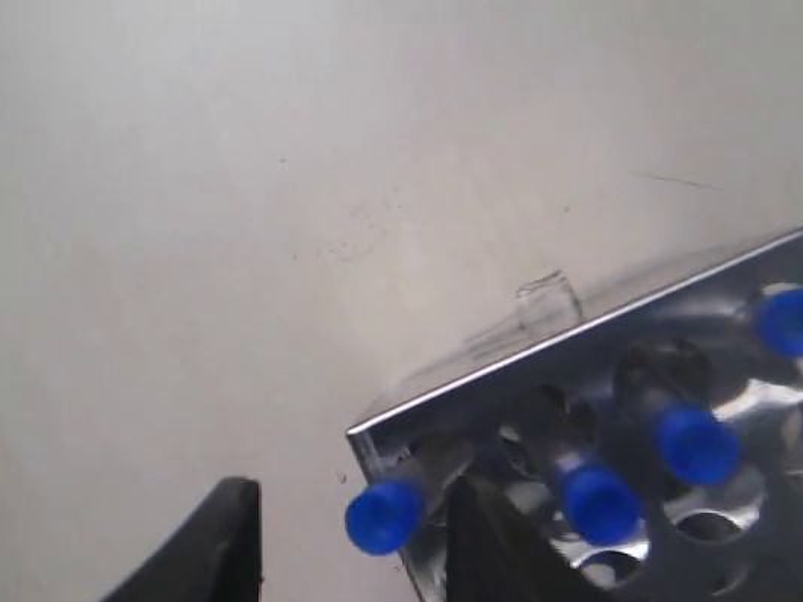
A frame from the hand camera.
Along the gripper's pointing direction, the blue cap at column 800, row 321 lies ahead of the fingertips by 1.6 cm.
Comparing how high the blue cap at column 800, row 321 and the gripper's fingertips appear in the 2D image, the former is higher.
